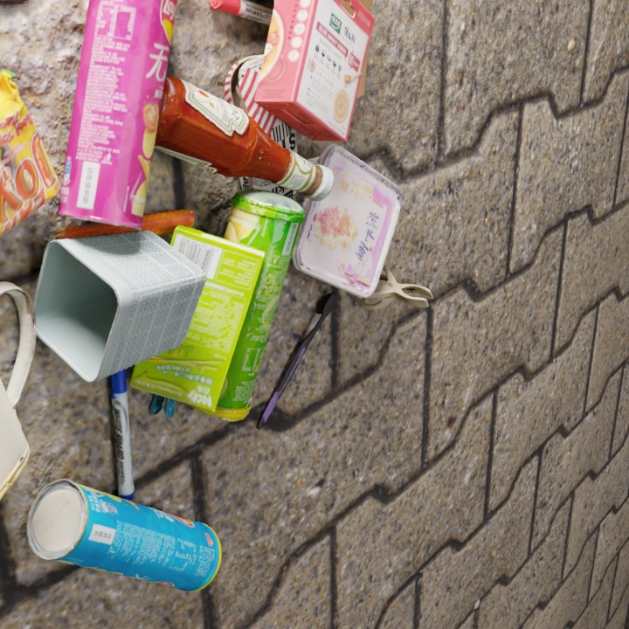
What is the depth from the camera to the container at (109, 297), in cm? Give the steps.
Opposite edges: (34, 296), (200, 296)
Actual size across the view ≈ 13.7 cm
Size in the image = 200 − 34 = 166 px
Focal length ≈ 800 px
Depth = focal length × actual size / size in the image = 800 × 13.7 / 166 = 66.0 cm
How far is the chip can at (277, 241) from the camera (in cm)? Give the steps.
Opposite edges: (276, 194), (211, 414)
Actual size across the view ≈ 22.4 cm
Size in the image = √((276 − 211)² + (414 − 194)²) = 229 px
Depth = focal length × actual size / size in the image = 800 × 22.4 / 229 = 78.3 cm
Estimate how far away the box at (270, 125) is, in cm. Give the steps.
Opposite edges: (250, 55), (274, 193)
Actual size across the view ≈ 13.7 cm
Size in the image = √((274 − 250)² + (193 − 55)²) = 140 px
Depth = focal length × actual size / size in the image = 800 × 13.7 / 140 = 78.3 cm
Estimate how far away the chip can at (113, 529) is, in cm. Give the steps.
Opposite edges: (28, 513), (221, 557)
Actual size across the view ≈ 18.9 cm
Size in the image = √((221 − 28)² + (557 − 513)²) = 198 px
Depth = focal length × actual size / size in the image = 800 × 18.9 / 198 = 76.4 cm
